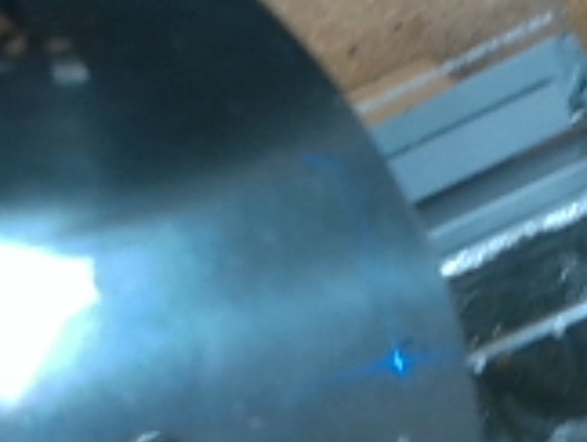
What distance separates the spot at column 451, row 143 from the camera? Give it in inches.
11 inches
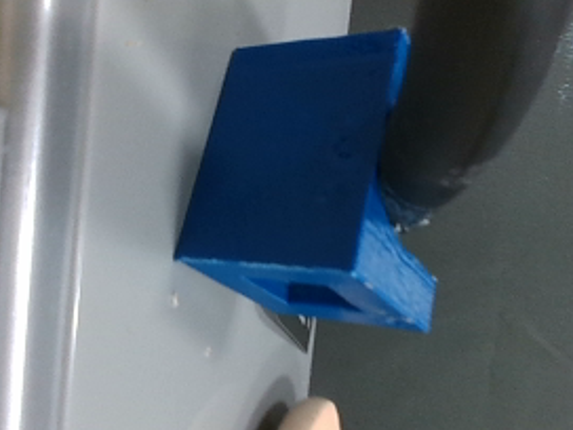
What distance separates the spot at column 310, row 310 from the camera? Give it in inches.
6 inches
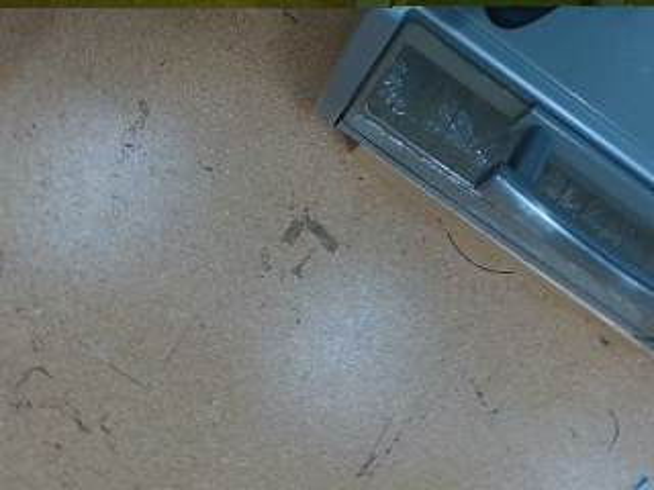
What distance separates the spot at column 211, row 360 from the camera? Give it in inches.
21 inches
